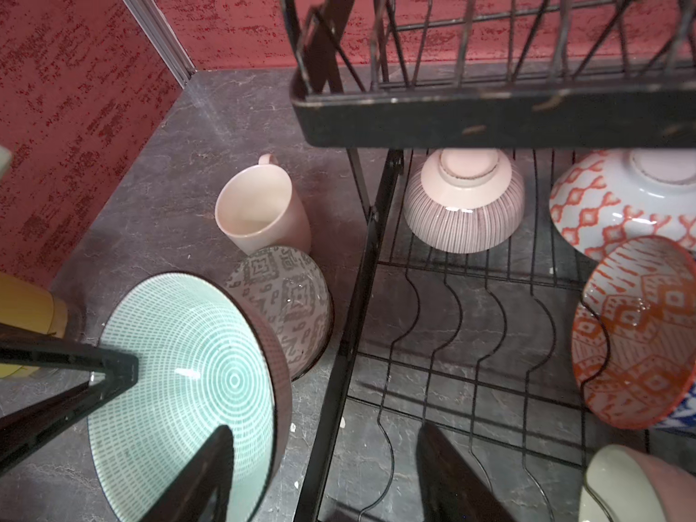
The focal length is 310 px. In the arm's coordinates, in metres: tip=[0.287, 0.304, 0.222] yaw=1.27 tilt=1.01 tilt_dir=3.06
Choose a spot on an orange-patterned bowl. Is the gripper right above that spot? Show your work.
Orange-patterned bowl: pixel (643, 200)
Spot straight below the gripper: (393, 447)
Error right in the image ≈ 0.206 m
Error up in the image ≈ 0.148 m
Image right, in the arm's axes = (cos(yaw), sin(yaw)) = (cos(1.27), sin(1.27)) = (0.296, 0.955)
Image up, in the arm's axes = (-sin(yaw), cos(yaw)) = (-0.955, 0.296)
Move = error right × image right + error up × image up = 0.206 × (0.296, 0.955) + 0.148 × (-0.955, 0.296) = (-0.080, 0.241) m
Target = tip + move = (0.287, 0.304) + (-0.080, 0.241) = (0.207, 0.545) m
Length of the move = √((-0.080)² + 0.241²) = 0.254 m
Lined up (within 0.02 m)? 0.254 ≥ 0.02, so no
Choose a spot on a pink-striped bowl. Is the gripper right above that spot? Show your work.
Pink-striped bowl: pixel (464, 214)
Spot straight below the gripper: (393, 447)
Error right in the image ≈ 0.088 m
Error up in the image ≈ 0.168 m
Image right, in the arm's axes = (cos(yaw), sin(yaw)) = (cos(1.27), sin(1.27)) = (0.296, 0.955)
Image up, in the arm's axes = (-sin(yaw), cos(yaw)) = (-0.955, 0.296)
Move = error right × image right + error up × image up = 0.088 × (0.296, 0.955) + 0.168 × (-0.955, 0.296) = (-0.134, 0.134) m
Target = tip + move = (0.287, 0.304) + (-0.134, 0.134) = (0.153, 0.438) m
Length of the move = √((-0.134)² + 0.134²) = 0.190 m
Lined up (within 0.02 m)? 0.190 ≥ 0.02, so no
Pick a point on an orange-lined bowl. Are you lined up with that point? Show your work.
Orange-lined bowl: pixel (643, 333)
Spot straight below the gripper: (393, 447)
Error right in the image ≈ 0.195 m
Error up in the image ≈ 0.069 m
Image right, in the arm's axes = (cos(yaw), sin(yaw)) = (cos(1.27), sin(1.27)) = (0.296, 0.955)
Image up, in the arm's axes = (-sin(yaw), cos(yaw)) = (-0.955, 0.296)
Move = error right × image right + error up × image up = 0.195 × (0.296, 0.955) + 0.069 × (-0.955, 0.296) = (-0.008, 0.207) m
Target = tip + move = (0.287, 0.304) + (-0.008, 0.207) = (0.279, 0.511) m
Length of the move = √((-0.008)² + 0.207²) = 0.207 m
Lined up (within 0.02 m)? 0.207 ≥ 0.02, so no
